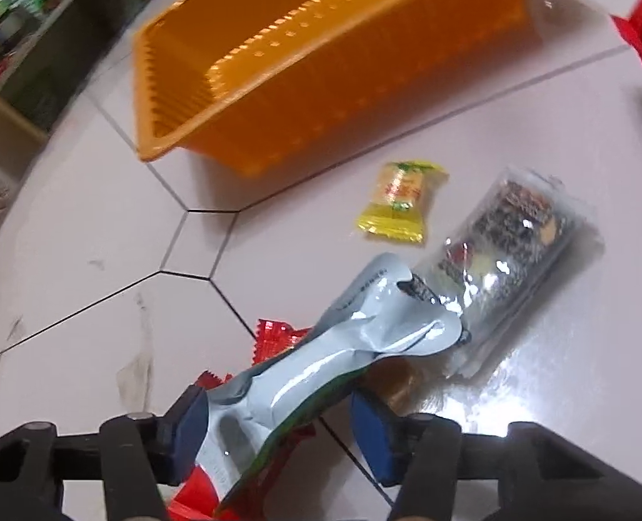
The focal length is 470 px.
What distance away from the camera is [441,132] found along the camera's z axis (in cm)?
23.3

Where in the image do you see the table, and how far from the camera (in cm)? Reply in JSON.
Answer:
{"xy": [604, 387], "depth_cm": 14.4}

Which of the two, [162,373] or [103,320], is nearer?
[162,373]

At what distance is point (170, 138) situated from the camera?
217 millimetres

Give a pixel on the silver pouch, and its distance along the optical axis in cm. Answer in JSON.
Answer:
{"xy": [329, 347], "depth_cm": 15.2}

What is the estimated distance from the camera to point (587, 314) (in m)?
0.16

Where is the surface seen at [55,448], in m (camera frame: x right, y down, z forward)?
(-0.055, 0.039, 0.080)

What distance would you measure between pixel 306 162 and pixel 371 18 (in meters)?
0.09

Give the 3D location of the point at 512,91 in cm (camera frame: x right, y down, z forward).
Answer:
(10.4, -9.1, 22.4)

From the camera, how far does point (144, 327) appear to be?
263mm

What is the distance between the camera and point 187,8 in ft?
1.10

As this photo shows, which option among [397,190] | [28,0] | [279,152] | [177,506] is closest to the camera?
[177,506]

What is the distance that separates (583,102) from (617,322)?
0.380ft

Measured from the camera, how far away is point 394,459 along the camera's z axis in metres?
0.10

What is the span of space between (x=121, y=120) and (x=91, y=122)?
0.230ft

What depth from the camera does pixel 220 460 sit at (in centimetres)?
15.3

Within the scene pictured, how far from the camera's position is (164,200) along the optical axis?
31.4 cm

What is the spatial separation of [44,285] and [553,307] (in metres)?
0.37

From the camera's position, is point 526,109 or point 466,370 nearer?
point 466,370
